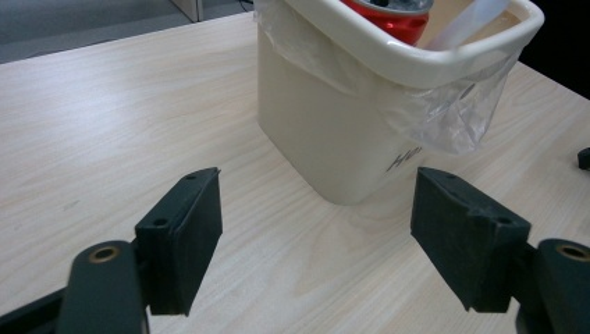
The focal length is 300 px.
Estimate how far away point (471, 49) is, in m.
0.152
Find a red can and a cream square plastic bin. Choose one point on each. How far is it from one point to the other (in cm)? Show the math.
Red can: at (398, 16), depth ≈ 15.7 cm
Cream square plastic bin: at (349, 82), depth ≈ 17.2 cm
Offset in the image plane ≈ 3.9 cm
Depth offset = 17.2 - 15.7 = 1.5 cm
Total distance = sqrt(offset in the image plane^2 + depth offset^2) = sqrt(3.9^2 + 1.5^2) = 4.2 cm
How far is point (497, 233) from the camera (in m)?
0.066
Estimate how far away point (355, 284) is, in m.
0.220
